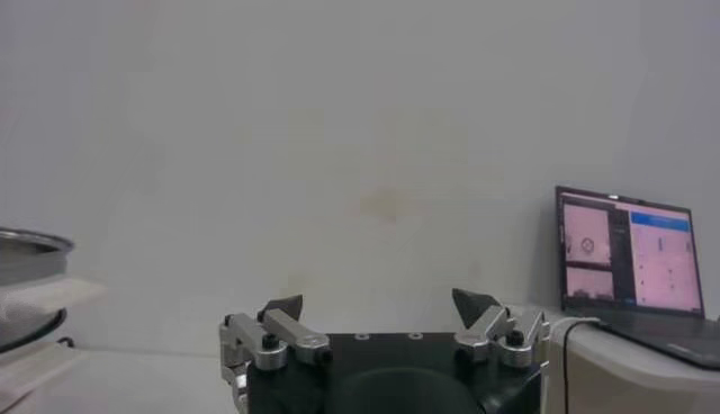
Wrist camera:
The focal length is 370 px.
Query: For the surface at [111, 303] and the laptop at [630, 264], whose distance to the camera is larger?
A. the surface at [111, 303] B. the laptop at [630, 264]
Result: B.
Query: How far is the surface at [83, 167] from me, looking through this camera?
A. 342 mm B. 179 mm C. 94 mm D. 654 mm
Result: D.
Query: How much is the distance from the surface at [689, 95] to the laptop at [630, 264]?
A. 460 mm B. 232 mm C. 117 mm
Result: A.
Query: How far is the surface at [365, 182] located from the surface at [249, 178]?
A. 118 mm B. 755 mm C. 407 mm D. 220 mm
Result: D.
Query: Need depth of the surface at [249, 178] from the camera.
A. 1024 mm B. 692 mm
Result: B.
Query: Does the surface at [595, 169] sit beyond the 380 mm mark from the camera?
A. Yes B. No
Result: A.
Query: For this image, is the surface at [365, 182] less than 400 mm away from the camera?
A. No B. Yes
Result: A.
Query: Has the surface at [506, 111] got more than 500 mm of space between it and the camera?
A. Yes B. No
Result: A.
